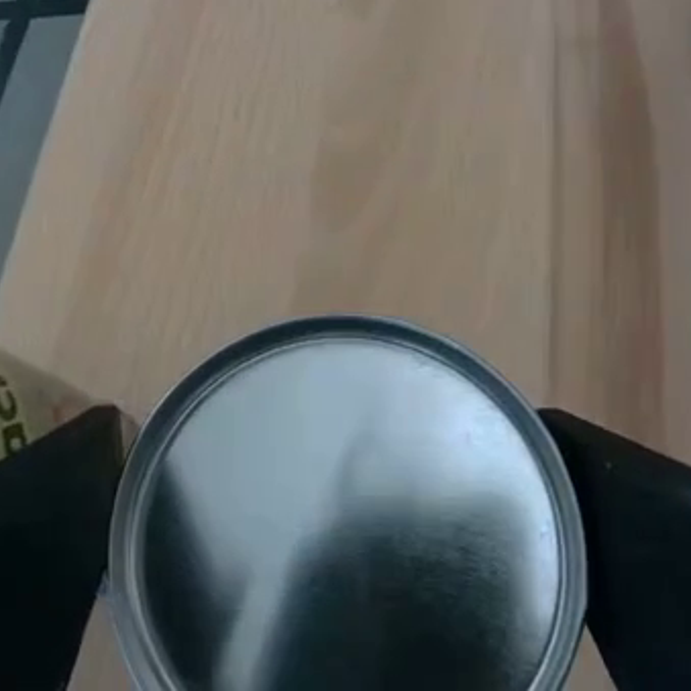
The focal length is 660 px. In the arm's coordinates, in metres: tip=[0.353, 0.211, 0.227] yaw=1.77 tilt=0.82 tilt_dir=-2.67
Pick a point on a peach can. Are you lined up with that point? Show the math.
Peach can: pixel (343, 506)
Going straight down, the gripper lands at: (342, 446)
Gap right in the image ≈ 0.003 m
Gap up in the image ≈ -0.012 m
Image right, in the arm's axes = (cos(yaw), sin(yaw)) = (cos(1.77), sin(1.77)) = (-0.198, 0.980)
Image up, in the arm's axes = (-sin(yaw), cos(yaw)) = (-0.980, -0.198)
Move = gap right · image right + gap up · image up = 0.003 · (-0.198, 0.980) + (-0.012) · (-0.980, -0.198) = (0.011, 0.005) m
Goal = tip + move = (0.353, 0.211) + (0.011, 0.005) = (0.364, 0.216) m
Distance to move = √(0.011² + 0.005²) = 0.012 m
Lined up (within 0.02 m)? 0.012 < 0.02, so yes
